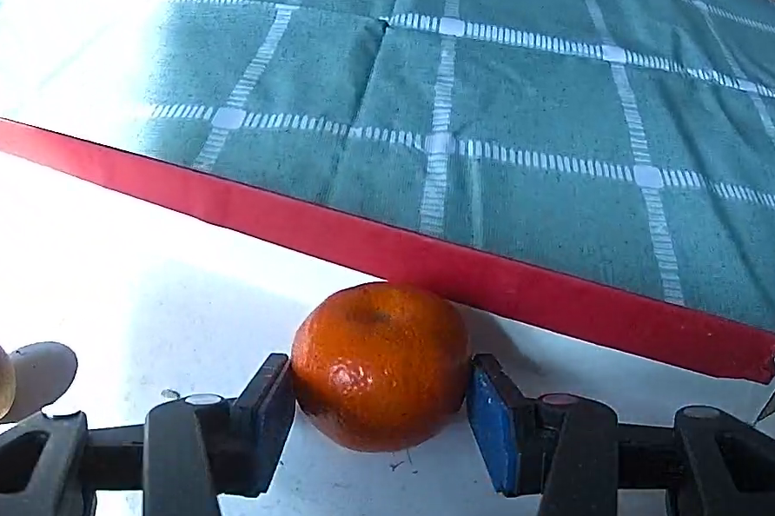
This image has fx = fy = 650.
Give me the width of the orange, please. [cm] Number only.

3.7

Say the depth of the orange. [cm] Number only.

12.7

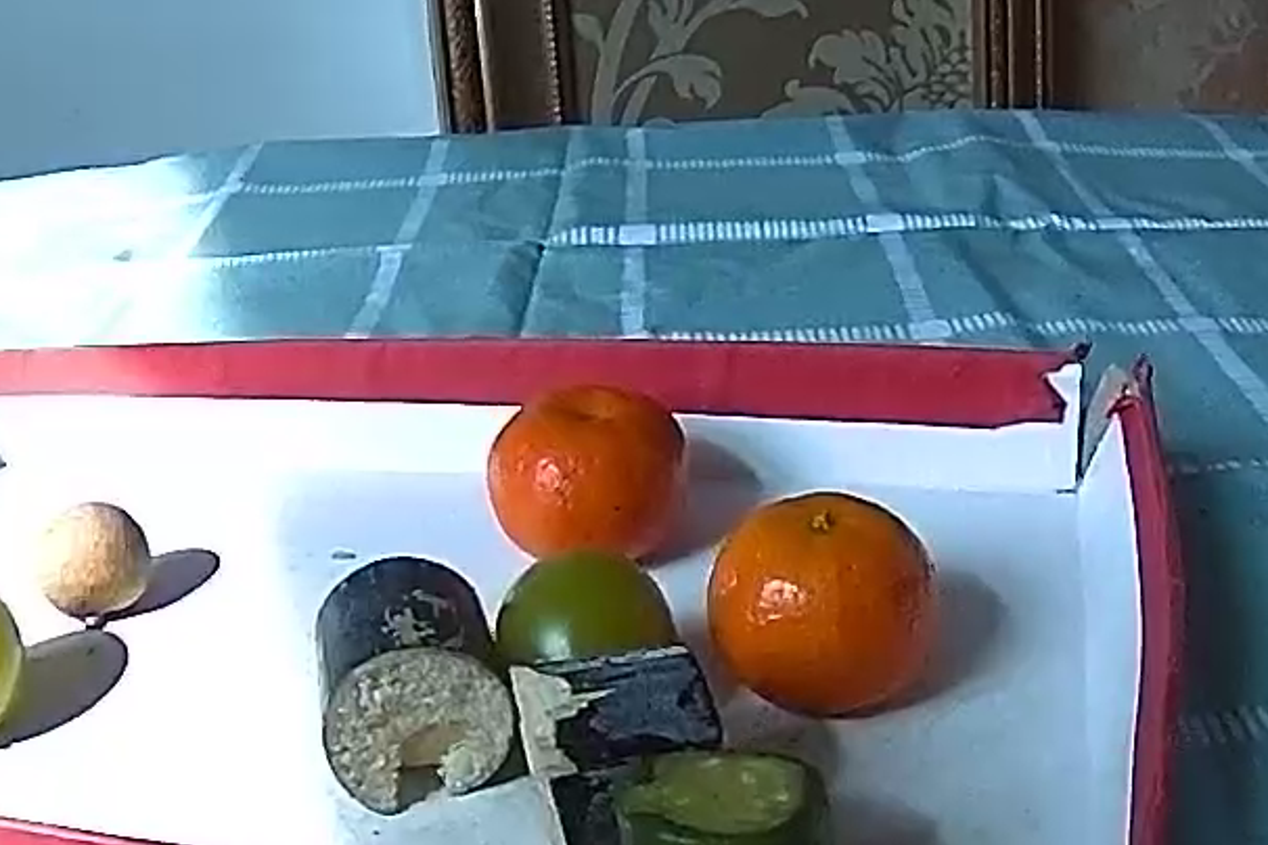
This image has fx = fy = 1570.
Say the depth of the orange at pixel 825,586. [cm] Number only.

28.2

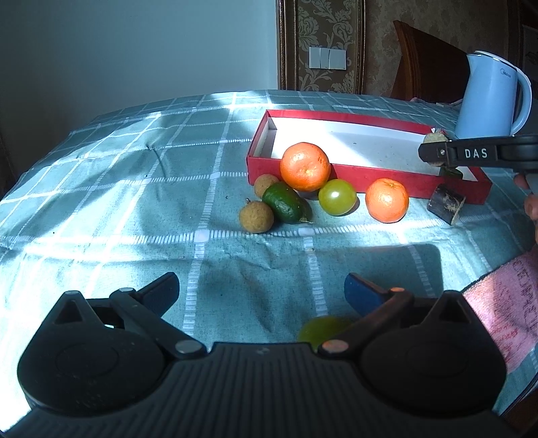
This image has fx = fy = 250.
Say the depth of the dark green fruit at pixel 286,204. [cm] Number only.

21.0

